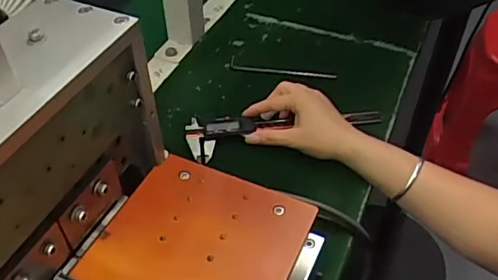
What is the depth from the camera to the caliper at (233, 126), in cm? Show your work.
Opposite edges: (184, 130), (380, 122)
True size across the view: about 23.1 cm
Apparent size = sqrt((380 - 184)^2 + (130 - 122)^2) = 196 px
Focal length: about 510 px
Depth = focal length * true size / apparent size = 510 * 23.1 / 196 = 60.1 cm
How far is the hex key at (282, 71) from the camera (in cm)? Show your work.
Opposite edges: (230, 58), (335, 78)
True size across the view: about 14.4 cm
Apparent size = sqrt((335 - 230)^2 + (78 - 58)^2) = 107 px
Depth = focal length * true size / apparent size = 510 * 14.4 / 107 = 68.6 cm
